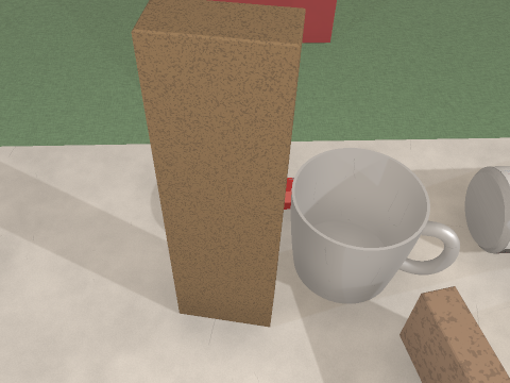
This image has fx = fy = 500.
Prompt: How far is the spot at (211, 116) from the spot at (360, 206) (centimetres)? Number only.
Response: 21.4

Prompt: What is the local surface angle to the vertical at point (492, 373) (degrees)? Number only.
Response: 90

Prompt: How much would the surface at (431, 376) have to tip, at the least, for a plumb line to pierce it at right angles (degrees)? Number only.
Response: 90

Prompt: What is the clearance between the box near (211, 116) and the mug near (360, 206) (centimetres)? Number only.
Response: 1.6

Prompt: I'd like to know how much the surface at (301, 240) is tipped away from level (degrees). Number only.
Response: 85

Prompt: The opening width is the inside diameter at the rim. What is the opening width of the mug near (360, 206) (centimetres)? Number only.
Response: 8.7

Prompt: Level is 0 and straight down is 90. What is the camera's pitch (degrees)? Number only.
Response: 48

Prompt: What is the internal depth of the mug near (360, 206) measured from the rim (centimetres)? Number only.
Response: 7.3

